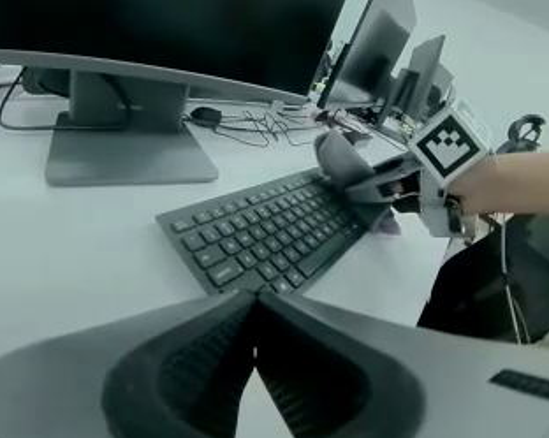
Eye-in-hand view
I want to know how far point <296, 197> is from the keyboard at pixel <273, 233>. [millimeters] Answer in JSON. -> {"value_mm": 85}
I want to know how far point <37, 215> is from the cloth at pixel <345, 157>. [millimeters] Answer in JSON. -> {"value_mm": 375}
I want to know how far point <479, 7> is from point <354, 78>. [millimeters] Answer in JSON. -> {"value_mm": 3866}
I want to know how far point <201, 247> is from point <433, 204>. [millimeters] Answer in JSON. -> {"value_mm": 266}
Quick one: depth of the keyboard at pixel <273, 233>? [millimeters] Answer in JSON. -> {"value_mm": 284}
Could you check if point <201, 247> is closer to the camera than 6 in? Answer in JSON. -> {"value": false}
